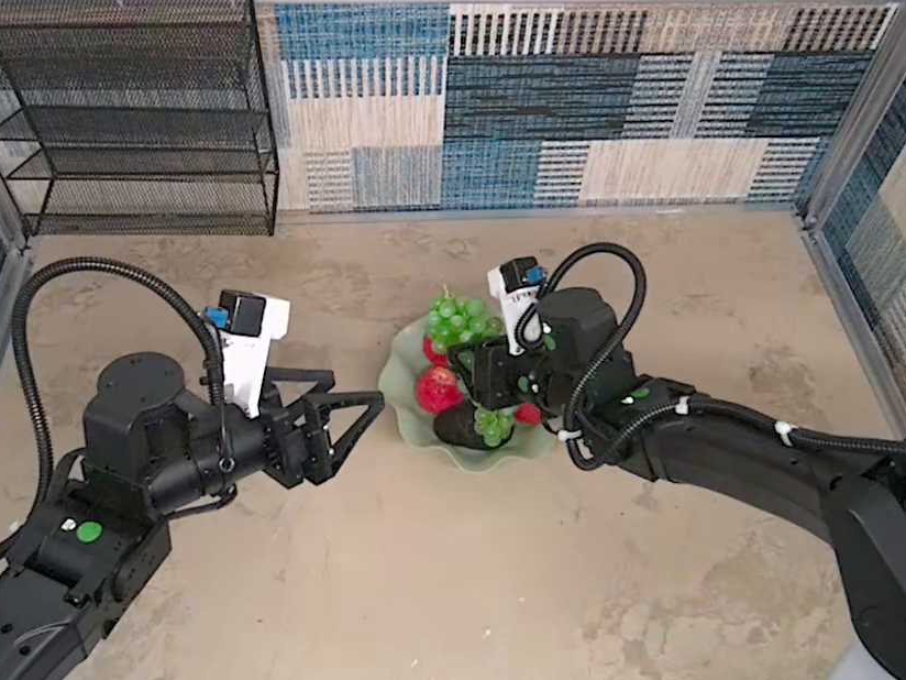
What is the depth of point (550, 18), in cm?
103.4
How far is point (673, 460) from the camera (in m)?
0.647
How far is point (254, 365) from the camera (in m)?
0.628
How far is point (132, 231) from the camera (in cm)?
120.4
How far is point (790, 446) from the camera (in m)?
0.560
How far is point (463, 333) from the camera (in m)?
0.891
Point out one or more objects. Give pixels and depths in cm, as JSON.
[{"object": "black wire mesh shelf", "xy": [90, 109], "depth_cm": 112.5}]
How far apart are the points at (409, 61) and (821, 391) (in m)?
0.667
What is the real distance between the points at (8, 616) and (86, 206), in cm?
84.5
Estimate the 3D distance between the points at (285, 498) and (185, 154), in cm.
52.6
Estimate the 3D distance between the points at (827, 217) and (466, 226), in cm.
53.9
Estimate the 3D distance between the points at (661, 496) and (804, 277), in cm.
42.6
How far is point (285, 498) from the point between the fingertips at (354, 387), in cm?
29.8
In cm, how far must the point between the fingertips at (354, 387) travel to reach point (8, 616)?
31.1
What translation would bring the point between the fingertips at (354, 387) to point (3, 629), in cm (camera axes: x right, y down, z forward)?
-19.8, 11.9, -21.7
